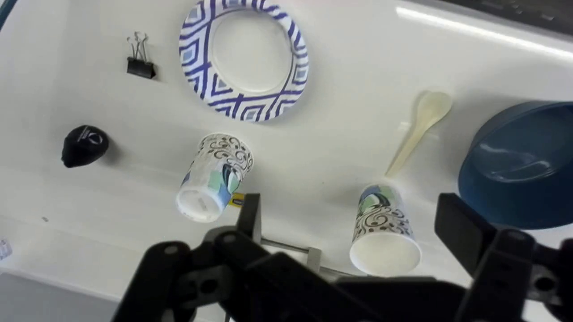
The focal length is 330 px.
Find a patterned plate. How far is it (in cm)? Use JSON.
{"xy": [247, 106], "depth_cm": 41.7}
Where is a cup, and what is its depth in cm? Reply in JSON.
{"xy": [221, 164], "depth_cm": 43.2}
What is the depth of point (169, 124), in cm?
48.3
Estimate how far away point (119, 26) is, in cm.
40.6
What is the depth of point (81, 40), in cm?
42.7
